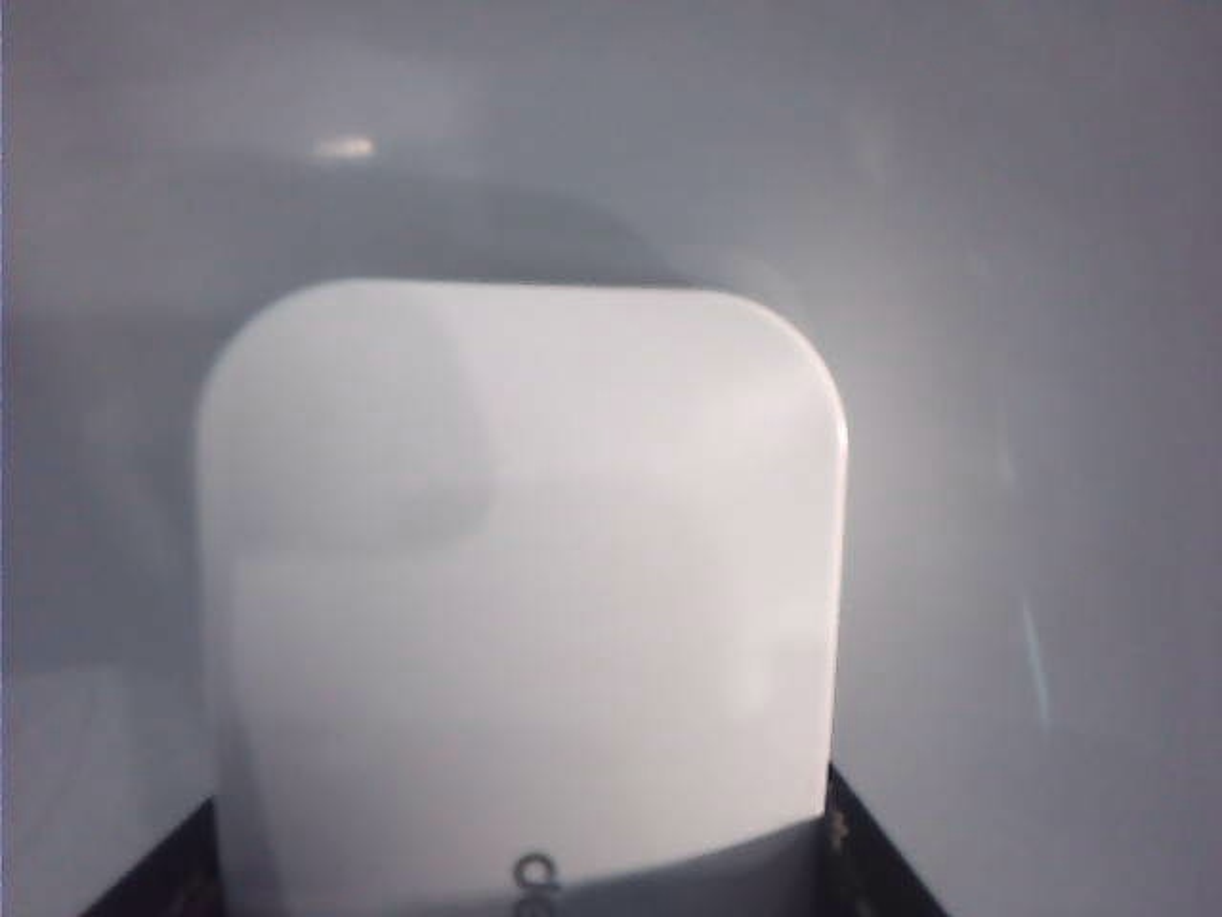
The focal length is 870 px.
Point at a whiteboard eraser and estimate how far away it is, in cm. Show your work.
Pixel: (522, 593)
Edges: (203, 598), (839, 598)
Apparent size = 839 − 203 = 636 px
Physical size ≈ 6.2 cm
Depth = focal length × physical size / apparent size = 870 × 6.2 / 636 = 8.5 cm
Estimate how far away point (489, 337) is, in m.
0.08
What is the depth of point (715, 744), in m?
0.09
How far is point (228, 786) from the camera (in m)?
0.08
